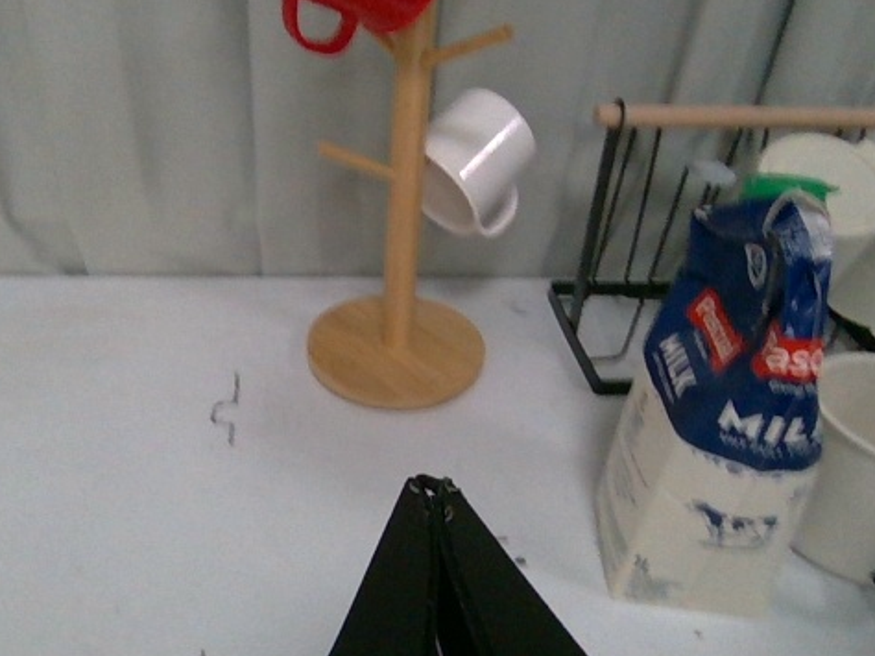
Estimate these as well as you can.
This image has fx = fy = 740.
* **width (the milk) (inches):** 3
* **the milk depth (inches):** 11
